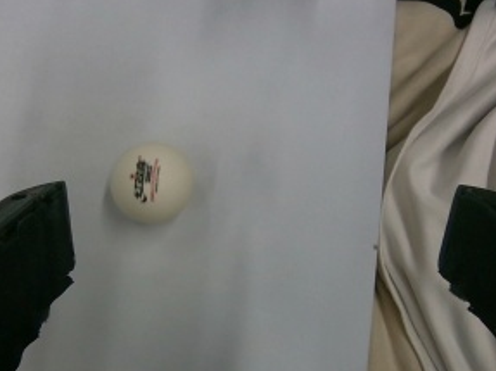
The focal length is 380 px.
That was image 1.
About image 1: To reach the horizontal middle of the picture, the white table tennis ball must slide right.
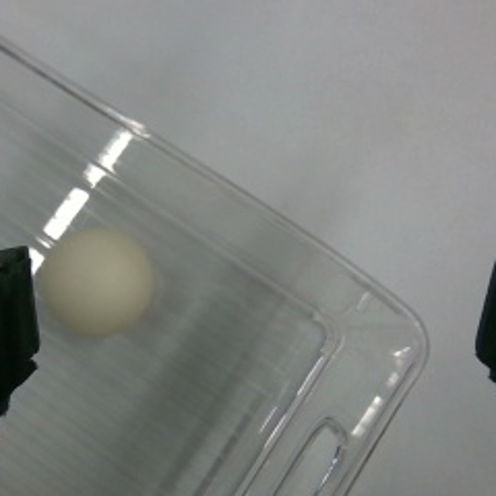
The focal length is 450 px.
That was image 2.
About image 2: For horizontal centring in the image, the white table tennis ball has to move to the right.
